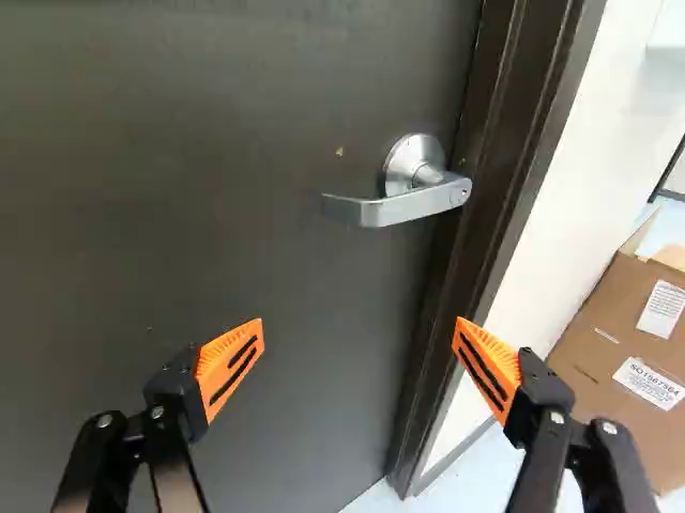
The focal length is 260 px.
Tell me how far it is between the lever handle located at x=401, y=203 and the closed door located at x=214, y=160. [centimetres] Tell me briefly.
Answer:
I'd say 14.5 cm.
For this image, determine the depth of the point at x=399, y=386. [centimetres] Tell me briefly.
Answer:
Maybe 57.2 cm.
What depth does the camera see the point at x=487, y=439 at? [centimetres] Tell me briefly.
Answer:
About 95.1 cm from the camera.
Depth reading at the lever handle located at x=401, y=203? [centimetres] Tell me briefly.
Answer:
It's roughly 20.9 cm from the lens.
Please tell me the depth of the point at x=60, y=354 as seen from the camera. [centimetres] Tell me briefly.
Answer:
That's 19.1 cm.
distance camera the closed door located at x=214, y=160
[centimetres] Tell me briefly.
Answer:
The closed door located at x=214, y=160 sits about 18.5 cm away.
How far does the camera sit from the point at x=313, y=371? [centimetres] Tell me briefly.
Answer:
The point at x=313, y=371 sits about 37.0 cm away.
Which one is more distant from the lens: the point at x=118, y=48 or the point at x=351, y=495? Tell me briefly.
Answer:
It's the point at x=351, y=495.
